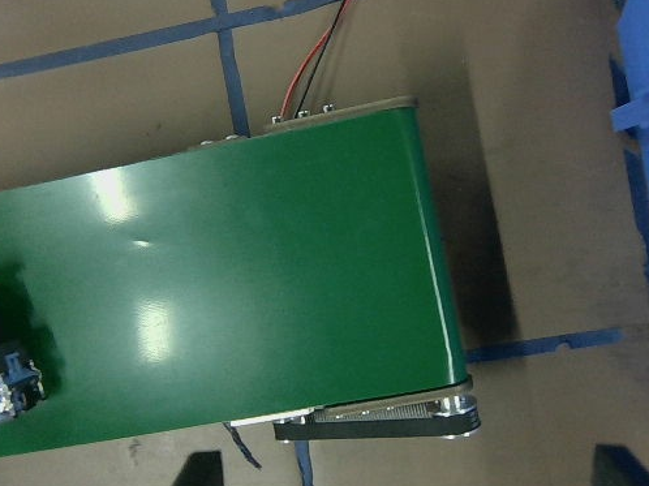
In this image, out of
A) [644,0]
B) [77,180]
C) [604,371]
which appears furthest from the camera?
[604,371]

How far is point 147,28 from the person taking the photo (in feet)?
1.320

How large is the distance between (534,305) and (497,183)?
0.081 meters

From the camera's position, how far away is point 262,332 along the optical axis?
334 mm

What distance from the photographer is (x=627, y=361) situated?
369 millimetres

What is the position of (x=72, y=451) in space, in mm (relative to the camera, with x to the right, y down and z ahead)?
(-177, 147, 437)

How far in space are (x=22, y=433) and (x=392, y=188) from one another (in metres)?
0.258

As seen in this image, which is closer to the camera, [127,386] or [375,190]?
[375,190]

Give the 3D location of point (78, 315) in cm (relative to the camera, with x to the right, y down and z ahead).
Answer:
(-13.9, 4.1, 35.2)

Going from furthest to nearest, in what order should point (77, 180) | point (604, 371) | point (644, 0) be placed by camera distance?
point (604, 371), point (77, 180), point (644, 0)

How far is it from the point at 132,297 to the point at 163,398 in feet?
0.193

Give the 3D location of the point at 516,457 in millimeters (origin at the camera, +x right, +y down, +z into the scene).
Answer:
(124, 139, 385)

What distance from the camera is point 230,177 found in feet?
1.082

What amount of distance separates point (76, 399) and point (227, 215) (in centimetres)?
14.0

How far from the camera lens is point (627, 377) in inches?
14.56

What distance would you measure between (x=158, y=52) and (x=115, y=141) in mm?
65

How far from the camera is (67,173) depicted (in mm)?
419

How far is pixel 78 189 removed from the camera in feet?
1.130

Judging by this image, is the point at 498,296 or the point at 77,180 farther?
the point at 498,296

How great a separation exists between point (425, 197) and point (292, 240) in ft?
0.245

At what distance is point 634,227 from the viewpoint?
363 mm

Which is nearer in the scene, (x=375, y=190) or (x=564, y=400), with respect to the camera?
(x=375, y=190)

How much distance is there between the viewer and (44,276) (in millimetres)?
354
